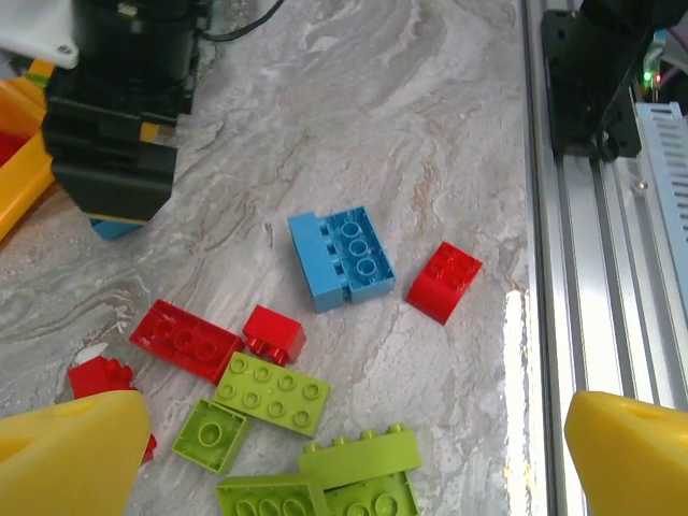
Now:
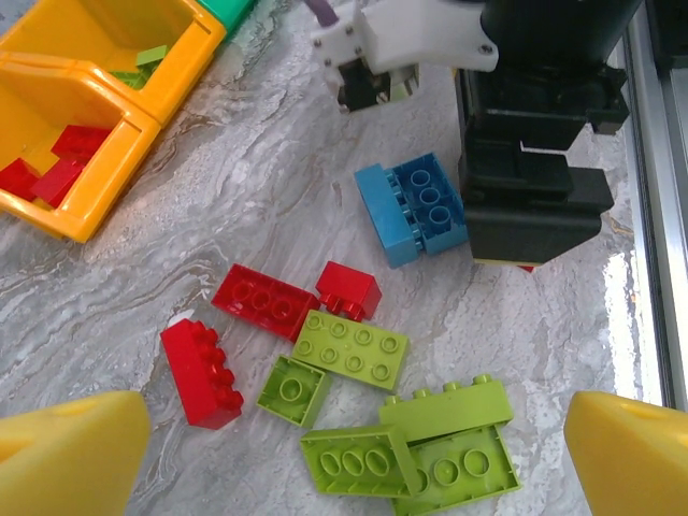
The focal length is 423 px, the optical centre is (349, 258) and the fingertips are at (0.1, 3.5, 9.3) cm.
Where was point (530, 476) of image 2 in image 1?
out of view
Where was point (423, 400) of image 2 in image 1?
[341, 448]
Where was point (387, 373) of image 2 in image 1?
[308, 419]
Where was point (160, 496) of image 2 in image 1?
out of view
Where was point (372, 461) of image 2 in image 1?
[289, 509]
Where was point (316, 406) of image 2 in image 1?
[234, 452]
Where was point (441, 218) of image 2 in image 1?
[367, 270]
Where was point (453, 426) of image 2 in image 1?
[368, 473]
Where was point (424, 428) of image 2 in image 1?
[340, 475]
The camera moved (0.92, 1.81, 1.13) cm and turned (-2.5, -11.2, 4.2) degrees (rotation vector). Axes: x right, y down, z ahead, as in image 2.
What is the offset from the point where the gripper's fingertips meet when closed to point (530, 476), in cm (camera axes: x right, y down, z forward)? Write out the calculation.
In image 1: out of view, so can't triangulate
Depth by eye ≈ 21.3 cm
Right of the camera = (x − centre x) × depth ÷ focal length = (530 − 349) × 21.3 ÷ 423 = 9.1 cm
Down from the camera = (y − centre y) × depth ÷ focal length = (476 − 258) × 21.3 ÷ 423 = 11.0 cm
Offset = (right, down, depth) − fingertips = (9.1, 11.0, 21.3) − (0.1, 3.5, 9.3) = (9.0, 7.5, 12.0) cm
Between the fingers? no
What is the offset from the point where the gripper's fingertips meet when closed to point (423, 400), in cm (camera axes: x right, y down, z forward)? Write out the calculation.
In image 1: (341, 448)
Lens distortion: small
Without the rotation = (341, 448) rotated by (2.5, 11.2, -4.2) degrees = (437, 427)
Shift in y = 427 − 400 = 27 px
Pixels from centre = 427 − 258 = 169 px
Depth = (focal length × move down − pixels from centre × move ahead) ÷ shift = (423 × 1.81 − 169 × 1.13) ÷ 27 = (765.63 − 190.97) ÷ 27 = 574.66 ÷ 27 = 21.3 cm
Right of the camera = (x − centre x) × depth ÷ focal length = (423 − 349) × 21.3 ÷ 423 = 3.7 cm
Down from the camera = (y − centre y) × depth ÷ focal length = (400 − 258) × 21.3 ÷ 423 = 7.2 cm
Offset = (right, down, depth) − fingertips = (3.7, 7.2, 21.3) − (0.1, 3.5, 9.3) = (3.6, 3.7, 12.0) cm
Between the fingers? no
